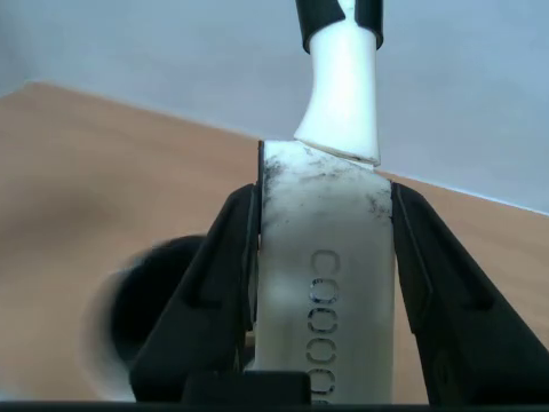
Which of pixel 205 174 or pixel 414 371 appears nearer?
pixel 414 371

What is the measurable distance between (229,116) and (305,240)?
74.5cm

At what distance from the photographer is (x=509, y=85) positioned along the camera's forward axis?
1.768 ft

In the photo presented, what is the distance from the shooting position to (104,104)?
927 millimetres

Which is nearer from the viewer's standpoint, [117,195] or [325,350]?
[325,350]

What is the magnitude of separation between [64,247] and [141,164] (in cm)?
22.0

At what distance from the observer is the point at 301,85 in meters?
0.696

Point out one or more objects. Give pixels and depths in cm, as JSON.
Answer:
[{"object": "holder", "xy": [144, 315], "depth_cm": 29.0}, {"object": "knife", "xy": [326, 229], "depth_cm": 12.2}]

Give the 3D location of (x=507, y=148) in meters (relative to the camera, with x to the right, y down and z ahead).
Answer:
(0.385, -0.096, 0.599)

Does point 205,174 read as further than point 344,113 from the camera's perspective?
Yes

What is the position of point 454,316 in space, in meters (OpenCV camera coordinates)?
(0.038, 0.023, 0.077)

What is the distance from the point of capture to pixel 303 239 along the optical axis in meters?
0.121

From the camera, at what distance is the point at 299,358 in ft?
0.382

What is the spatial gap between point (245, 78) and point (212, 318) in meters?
0.718

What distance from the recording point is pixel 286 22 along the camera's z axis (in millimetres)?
634

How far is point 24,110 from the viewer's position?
2.998ft

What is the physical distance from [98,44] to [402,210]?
0.950 metres

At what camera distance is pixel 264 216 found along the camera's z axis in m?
0.127
